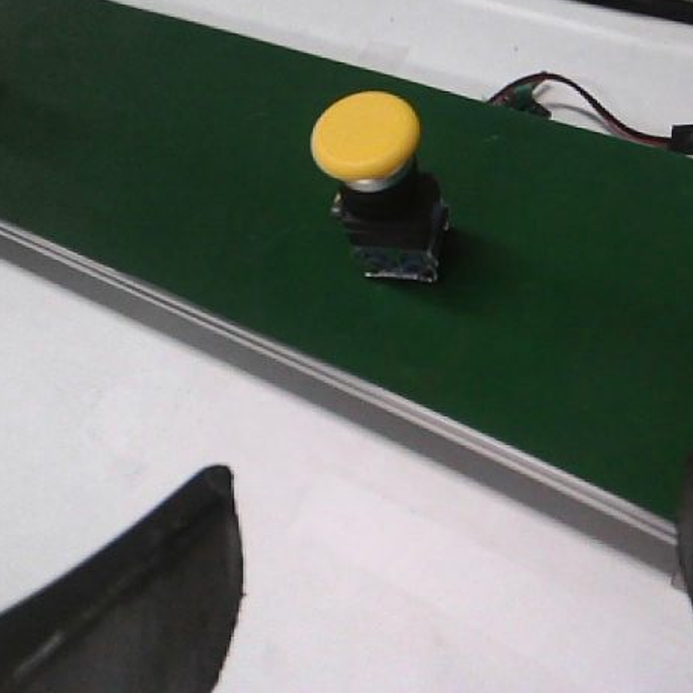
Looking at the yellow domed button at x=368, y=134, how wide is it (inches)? roughly 1.4in
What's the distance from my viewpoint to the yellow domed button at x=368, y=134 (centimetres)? Roughly 24.1cm.
